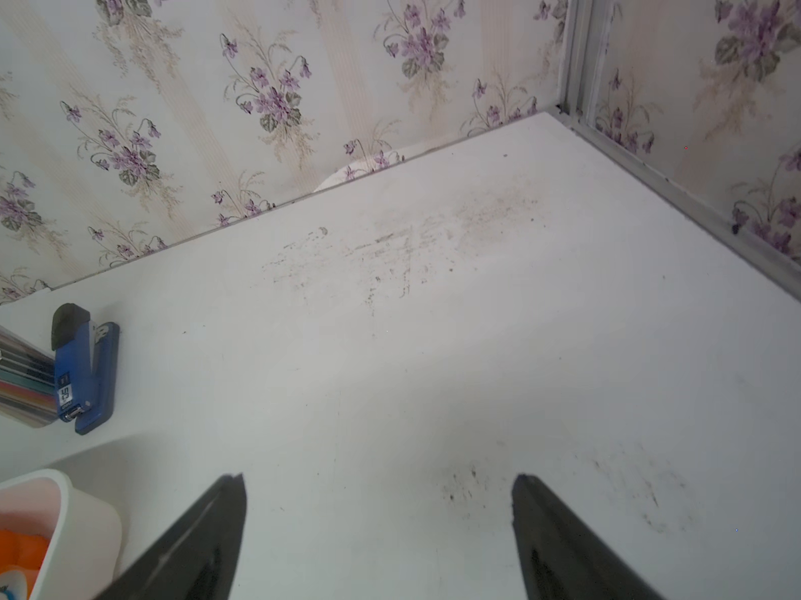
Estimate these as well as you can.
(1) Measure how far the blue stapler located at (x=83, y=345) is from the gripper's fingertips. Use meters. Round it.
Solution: 0.44
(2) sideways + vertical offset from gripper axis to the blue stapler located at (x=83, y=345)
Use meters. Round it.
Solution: 0.33 to the left, then 0.13 down
